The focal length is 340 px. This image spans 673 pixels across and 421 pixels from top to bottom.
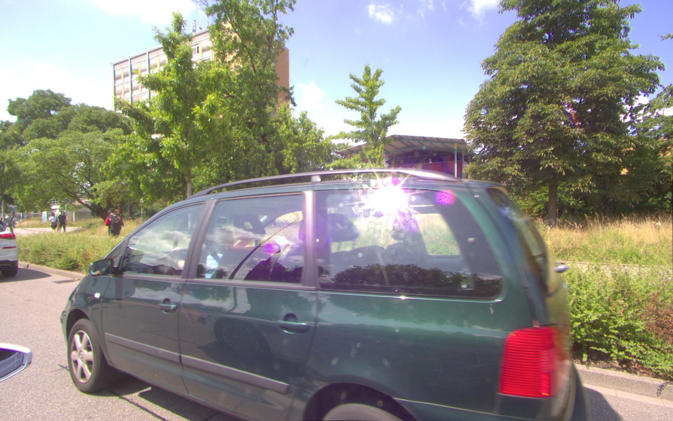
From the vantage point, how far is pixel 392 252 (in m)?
2.43

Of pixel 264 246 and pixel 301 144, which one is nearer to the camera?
pixel 264 246

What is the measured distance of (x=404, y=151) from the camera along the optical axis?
49.0 m

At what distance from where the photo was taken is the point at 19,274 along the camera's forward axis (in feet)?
31.1

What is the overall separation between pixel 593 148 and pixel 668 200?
1231cm

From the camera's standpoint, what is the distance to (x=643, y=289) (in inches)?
149

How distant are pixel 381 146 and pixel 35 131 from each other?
56089mm

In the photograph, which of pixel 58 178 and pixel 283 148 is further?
pixel 58 178

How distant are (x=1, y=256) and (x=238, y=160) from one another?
11.6 meters

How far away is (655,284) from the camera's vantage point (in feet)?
12.6

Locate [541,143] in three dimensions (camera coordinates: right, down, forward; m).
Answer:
(7.39, -2.56, 12.46)

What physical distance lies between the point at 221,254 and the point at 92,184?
3440 centimetres

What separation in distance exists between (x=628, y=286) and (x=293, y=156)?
16481 mm

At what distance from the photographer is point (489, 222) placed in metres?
1.44

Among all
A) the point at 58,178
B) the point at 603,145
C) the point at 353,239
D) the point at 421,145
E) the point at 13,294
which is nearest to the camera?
the point at 353,239

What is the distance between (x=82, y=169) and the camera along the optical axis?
3080cm

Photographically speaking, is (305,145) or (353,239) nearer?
(353,239)

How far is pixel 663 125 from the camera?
52.5 feet

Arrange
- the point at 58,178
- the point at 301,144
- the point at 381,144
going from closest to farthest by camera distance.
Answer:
the point at 381,144 < the point at 301,144 < the point at 58,178

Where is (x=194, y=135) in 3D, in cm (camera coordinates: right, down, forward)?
(-317, -174, 767)

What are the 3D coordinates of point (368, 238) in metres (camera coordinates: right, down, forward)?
(0.17, 0.11, 1.88)

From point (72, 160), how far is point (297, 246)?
3078 centimetres

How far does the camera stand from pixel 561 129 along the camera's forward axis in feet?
39.1
